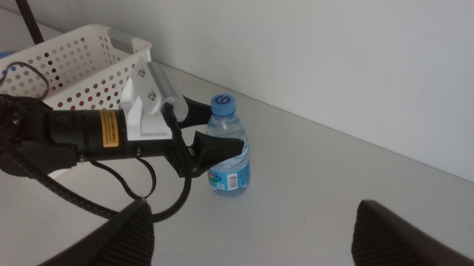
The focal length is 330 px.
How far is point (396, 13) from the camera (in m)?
0.451
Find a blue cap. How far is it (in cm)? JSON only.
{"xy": [223, 100], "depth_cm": 42.3}
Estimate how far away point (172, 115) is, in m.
0.326
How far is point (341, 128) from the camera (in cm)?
62.2
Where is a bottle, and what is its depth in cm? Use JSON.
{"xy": [229, 174], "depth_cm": 46.6}
